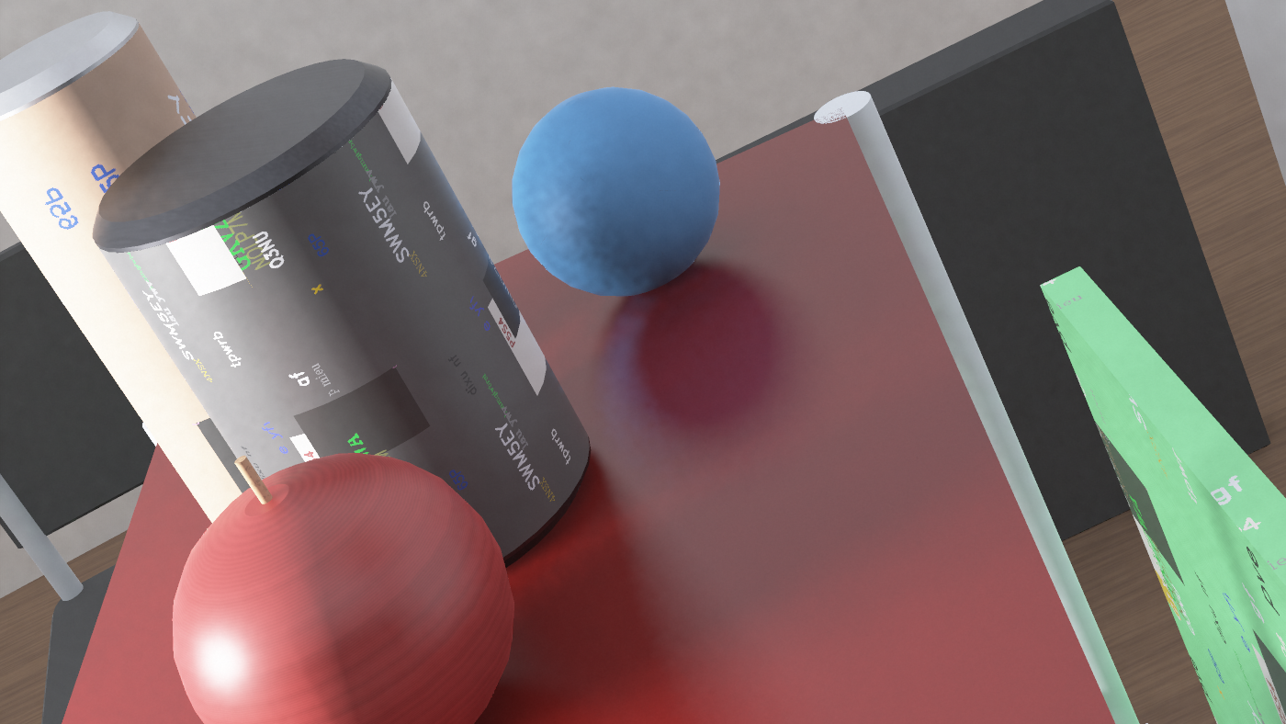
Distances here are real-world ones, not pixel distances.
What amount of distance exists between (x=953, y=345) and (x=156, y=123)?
26.6 cm

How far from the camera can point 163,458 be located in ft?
1.921

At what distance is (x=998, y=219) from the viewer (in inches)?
82.34

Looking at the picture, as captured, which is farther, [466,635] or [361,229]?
[361,229]

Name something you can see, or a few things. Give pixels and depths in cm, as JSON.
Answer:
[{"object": "can", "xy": [342, 298], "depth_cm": 40.4}]

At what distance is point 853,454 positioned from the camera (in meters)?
0.418

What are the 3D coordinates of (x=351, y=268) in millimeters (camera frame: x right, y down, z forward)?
(-61, -20, 403)

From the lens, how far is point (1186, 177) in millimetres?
2878

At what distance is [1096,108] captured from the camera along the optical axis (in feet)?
6.732

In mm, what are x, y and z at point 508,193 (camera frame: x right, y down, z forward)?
(-240, -300, 3427)

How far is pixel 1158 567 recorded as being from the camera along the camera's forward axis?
3.080 ft

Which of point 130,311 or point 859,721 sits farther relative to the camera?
point 130,311

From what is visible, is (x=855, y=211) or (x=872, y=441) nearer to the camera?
(x=872, y=441)

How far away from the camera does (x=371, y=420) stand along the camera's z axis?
1.362ft

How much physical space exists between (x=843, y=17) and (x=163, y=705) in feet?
10.194

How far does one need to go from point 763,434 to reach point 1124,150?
5.660 feet

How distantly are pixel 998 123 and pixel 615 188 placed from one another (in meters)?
1.609

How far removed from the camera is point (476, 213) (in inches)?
134.93
